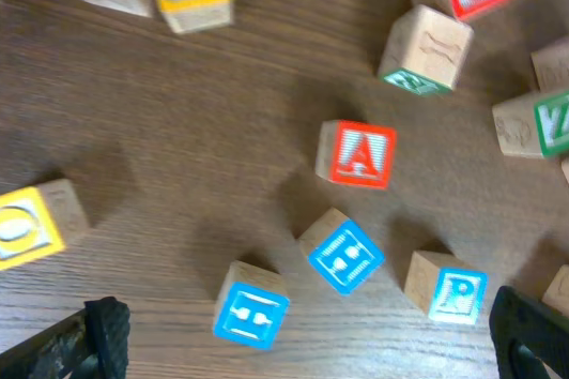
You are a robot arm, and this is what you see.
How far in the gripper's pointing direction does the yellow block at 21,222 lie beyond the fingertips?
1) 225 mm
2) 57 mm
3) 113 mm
2)
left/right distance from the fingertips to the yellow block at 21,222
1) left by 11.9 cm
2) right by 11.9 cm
1)
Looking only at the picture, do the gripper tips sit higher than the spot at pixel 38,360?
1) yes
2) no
1)
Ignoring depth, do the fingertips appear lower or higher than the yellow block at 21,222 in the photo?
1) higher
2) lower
2)
